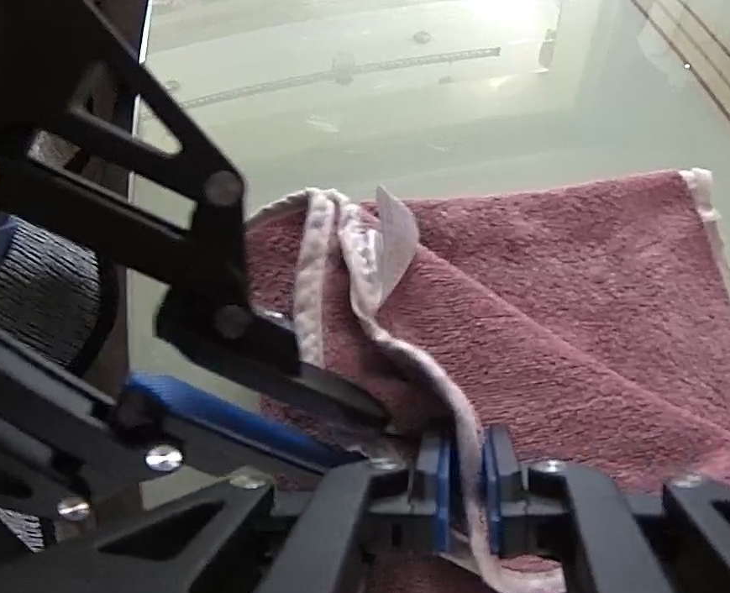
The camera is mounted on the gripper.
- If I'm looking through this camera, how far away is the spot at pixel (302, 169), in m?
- 0.270 m
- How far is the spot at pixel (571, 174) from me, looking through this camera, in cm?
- 26.4 cm
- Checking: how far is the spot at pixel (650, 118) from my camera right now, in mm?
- 283 mm
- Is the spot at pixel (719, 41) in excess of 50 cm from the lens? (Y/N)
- N
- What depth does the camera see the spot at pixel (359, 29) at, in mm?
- 325 mm
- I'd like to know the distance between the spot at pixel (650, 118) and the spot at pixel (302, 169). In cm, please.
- 17.4 cm
